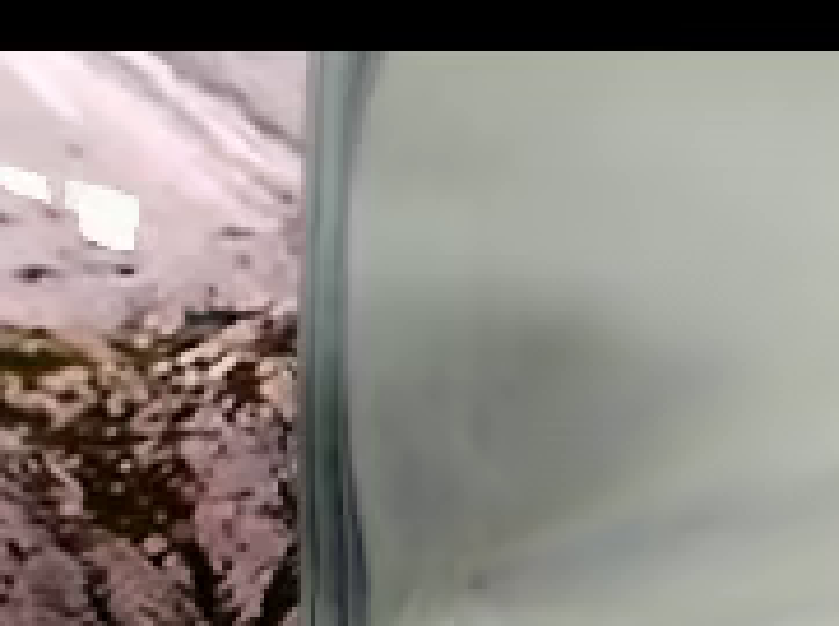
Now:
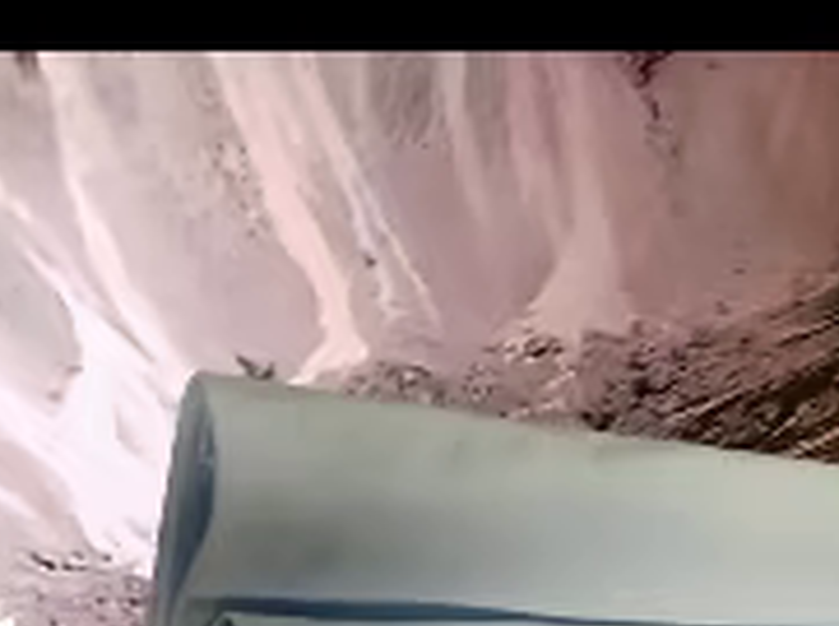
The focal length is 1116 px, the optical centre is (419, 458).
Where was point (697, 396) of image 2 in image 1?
out of view
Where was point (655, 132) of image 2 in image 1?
out of view
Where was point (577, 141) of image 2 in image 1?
out of view
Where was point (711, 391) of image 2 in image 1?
out of view
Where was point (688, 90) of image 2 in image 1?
out of view
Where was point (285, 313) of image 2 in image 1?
out of view
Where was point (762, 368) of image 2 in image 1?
out of view
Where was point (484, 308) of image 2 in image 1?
out of view
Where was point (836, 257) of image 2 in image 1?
out of view
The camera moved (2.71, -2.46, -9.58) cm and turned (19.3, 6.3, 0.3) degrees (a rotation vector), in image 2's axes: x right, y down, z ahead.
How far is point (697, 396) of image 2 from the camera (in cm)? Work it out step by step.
Same point in image 1: out of view, so can't triangulate
Depth: about 30.8 cm
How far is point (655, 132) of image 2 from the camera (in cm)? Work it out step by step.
Same point in image 1: out of view, so can't triangulate
Depth: about 28.2 cm
